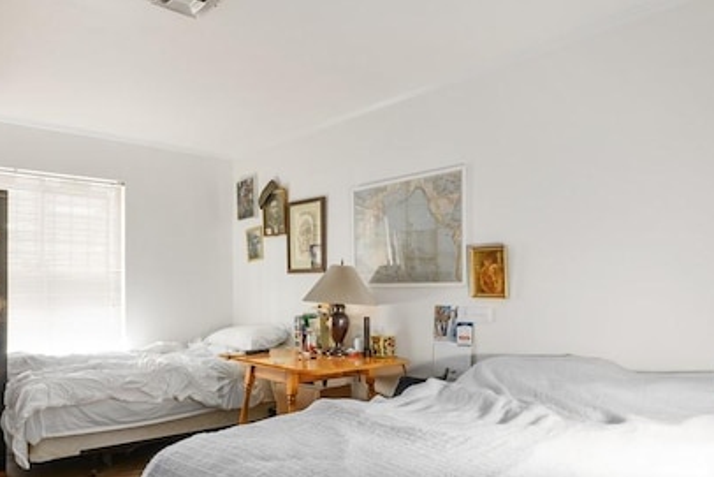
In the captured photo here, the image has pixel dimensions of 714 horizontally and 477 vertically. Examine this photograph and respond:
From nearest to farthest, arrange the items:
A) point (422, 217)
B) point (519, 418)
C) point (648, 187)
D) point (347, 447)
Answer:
point (347, 447) → point (519, 418) → point (648, 187) → point (422, 217)

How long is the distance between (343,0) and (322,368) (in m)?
1.93

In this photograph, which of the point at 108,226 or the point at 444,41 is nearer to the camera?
the point at 444,41

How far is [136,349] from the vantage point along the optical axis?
4.55 meters

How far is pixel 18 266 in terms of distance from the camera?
160 inches

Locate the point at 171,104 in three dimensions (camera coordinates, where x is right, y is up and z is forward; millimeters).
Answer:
(-1290, 917, 3870)

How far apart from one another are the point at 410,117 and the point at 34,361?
3.02m

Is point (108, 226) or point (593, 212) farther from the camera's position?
point (108, 226)

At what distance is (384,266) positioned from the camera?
3824 millimetres

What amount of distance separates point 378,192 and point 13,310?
9.46ft

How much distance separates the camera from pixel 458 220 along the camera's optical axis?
3.41 meters

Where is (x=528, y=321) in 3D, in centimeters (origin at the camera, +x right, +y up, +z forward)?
(91, -45, 303)

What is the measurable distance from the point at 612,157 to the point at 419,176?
1.17m

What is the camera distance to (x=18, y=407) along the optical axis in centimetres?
311

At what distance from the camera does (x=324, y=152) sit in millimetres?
4381

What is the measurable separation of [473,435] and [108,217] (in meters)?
3.80

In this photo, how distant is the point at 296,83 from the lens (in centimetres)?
357

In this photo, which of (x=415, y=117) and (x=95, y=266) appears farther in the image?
(x=95, y=266)

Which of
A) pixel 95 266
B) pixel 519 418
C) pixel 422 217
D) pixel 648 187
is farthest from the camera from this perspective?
pixel 95 266

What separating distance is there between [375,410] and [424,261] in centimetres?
154

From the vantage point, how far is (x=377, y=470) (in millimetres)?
1515

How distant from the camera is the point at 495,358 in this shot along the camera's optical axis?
2.85 m

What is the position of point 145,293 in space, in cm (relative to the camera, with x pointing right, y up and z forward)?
(-186, -48, 473)
